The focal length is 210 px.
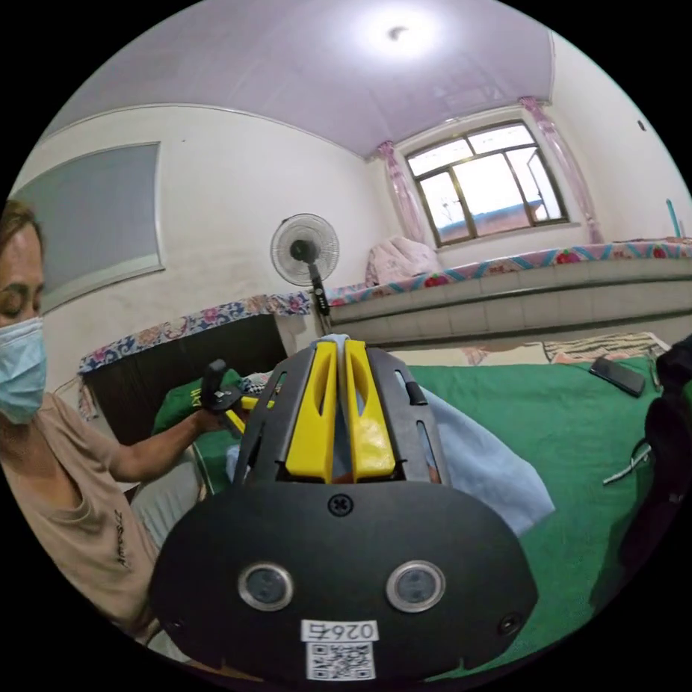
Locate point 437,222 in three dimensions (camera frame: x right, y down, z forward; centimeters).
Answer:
(151.4, -204.6, 294.9)

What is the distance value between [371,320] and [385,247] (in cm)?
135.0

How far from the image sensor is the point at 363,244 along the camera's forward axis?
9.066 ft

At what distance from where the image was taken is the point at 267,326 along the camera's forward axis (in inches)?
68.12

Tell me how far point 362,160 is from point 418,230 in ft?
5.306

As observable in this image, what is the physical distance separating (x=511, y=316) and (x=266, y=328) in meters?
1.913

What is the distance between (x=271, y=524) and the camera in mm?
40

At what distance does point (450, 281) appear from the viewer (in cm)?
138.8

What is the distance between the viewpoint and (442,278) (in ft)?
4.643

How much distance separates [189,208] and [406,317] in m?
2.141

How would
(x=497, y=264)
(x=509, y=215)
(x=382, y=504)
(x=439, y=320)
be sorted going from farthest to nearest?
(x=509, y=215) → (x=439, y=320) → (x=497, y=264) → (x=382, y=504)

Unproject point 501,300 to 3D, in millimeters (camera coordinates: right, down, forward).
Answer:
(1076, -315, 1209)

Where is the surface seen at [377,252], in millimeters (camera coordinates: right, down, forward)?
(434, -1282, 2697)

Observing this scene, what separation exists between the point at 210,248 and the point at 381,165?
9.946 feet

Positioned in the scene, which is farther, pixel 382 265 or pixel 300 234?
pixel 382 265

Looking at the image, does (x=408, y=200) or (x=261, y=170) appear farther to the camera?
(x=408, y=200)

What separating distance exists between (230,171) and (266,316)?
1.585m

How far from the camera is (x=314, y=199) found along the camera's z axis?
219.1cm

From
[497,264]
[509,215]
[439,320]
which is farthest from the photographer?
[509,215]

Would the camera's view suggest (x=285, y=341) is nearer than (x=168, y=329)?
No

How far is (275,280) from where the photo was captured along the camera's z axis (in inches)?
74.00

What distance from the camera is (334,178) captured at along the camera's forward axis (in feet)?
7.875

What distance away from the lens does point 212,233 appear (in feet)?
4.798
